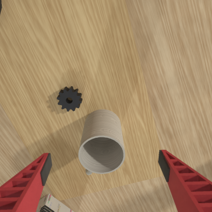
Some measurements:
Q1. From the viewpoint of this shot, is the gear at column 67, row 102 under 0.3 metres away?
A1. No.

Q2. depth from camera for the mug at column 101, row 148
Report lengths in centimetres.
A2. 40.5 centimetres.

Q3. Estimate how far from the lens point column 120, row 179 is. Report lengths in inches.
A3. 19.0 inches.

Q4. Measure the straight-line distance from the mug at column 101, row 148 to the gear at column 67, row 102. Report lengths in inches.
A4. 4.8 inches.

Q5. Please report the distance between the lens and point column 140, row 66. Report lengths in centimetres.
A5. 37.0 centimetres.

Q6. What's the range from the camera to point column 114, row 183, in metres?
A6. 0.486 metres.

